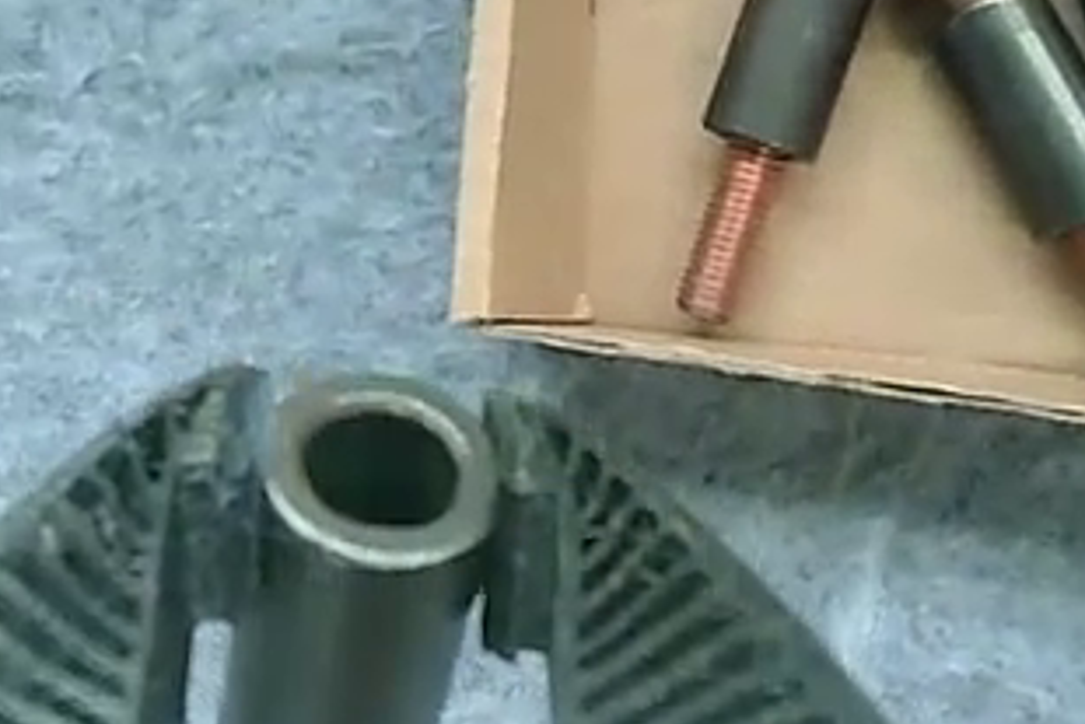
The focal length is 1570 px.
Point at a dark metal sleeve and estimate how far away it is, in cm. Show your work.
Pixel: (379, 480)
Endpoints: (256, 589), (463, 627)
Span in pixels = √((463 − 256)² + (627 − 589)²) = 210 px
True span ≈ 1.5 cm
Distance from the camera = focal length × true span / span in pixels = 1570 × 1.5 / 210 = 11.2 cm
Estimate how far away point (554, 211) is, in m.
0.23
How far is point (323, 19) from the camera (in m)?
0.27
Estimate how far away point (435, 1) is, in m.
0.26
